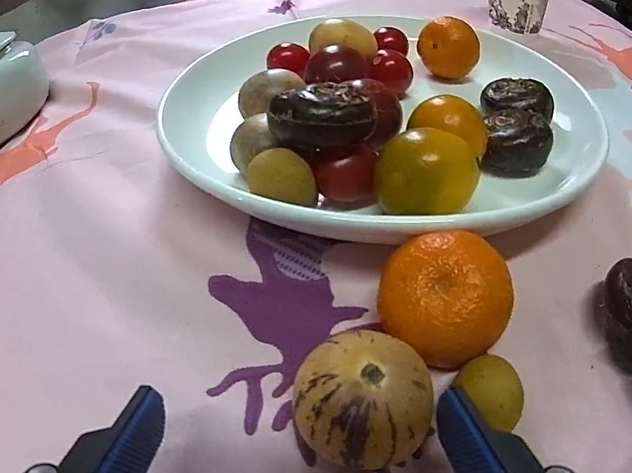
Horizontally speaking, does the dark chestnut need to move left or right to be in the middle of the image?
left
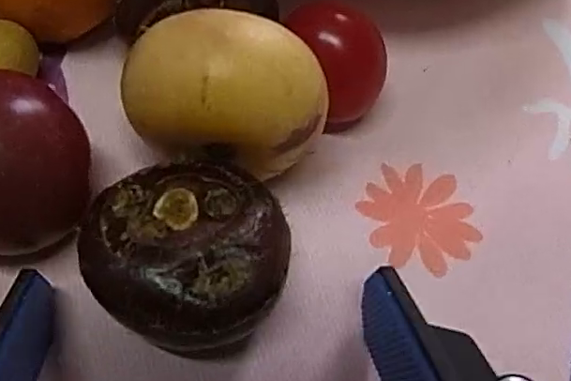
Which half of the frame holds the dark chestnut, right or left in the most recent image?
left
